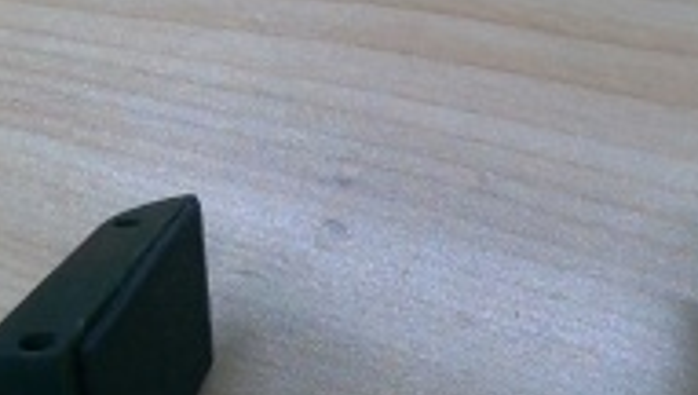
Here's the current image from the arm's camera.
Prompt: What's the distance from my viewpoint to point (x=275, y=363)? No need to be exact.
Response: 10 cm.

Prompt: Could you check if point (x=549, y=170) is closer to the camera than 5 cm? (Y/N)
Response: N.

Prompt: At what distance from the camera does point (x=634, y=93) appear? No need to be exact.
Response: 12 cm.

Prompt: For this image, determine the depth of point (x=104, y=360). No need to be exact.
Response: 6 cm.

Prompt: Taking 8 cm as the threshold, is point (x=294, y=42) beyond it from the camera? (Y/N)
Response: Y.

